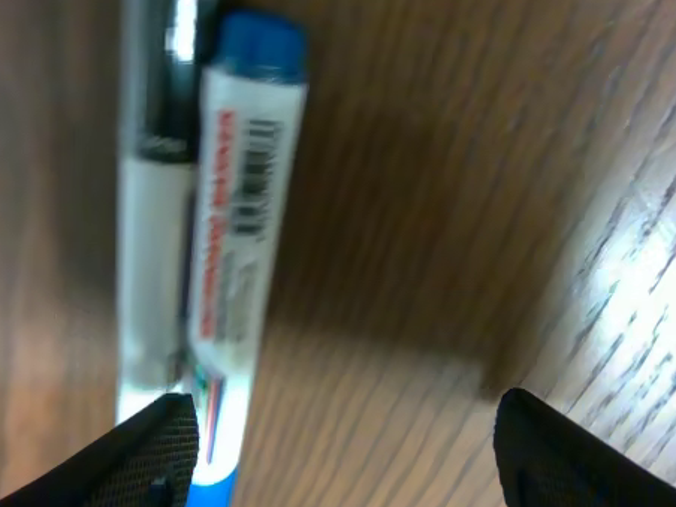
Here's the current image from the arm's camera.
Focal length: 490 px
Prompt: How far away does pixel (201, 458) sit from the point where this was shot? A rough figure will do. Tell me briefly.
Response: From where the picture was taken, pixel (201, 458) is about 11 centimetres away.

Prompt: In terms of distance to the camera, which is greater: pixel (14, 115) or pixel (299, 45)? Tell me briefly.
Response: From the camera's viewpoint, the farther of pixel (14, 115) and pixel (299, 45) is pixel (14, 115).

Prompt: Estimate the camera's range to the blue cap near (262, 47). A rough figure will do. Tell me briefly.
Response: The blue cap near (262, 47) sits 8 centimetres from the camera.

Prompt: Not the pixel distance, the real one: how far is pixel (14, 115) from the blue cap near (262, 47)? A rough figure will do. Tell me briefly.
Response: Going straight from pixel (14, 115) to the blue cap near (262, 47) covers 6 centimetres.

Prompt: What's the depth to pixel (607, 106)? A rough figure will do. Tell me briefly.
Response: Pixel (607, 106) appears at a camera distance of 8 centimetres.

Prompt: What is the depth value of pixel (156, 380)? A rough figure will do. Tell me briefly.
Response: The depth of pixel (156, 380) is 11 centimetres.

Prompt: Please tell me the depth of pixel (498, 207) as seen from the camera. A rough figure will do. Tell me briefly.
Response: The camera sees pixel (498, 207) at a depth of 9 centimetres.

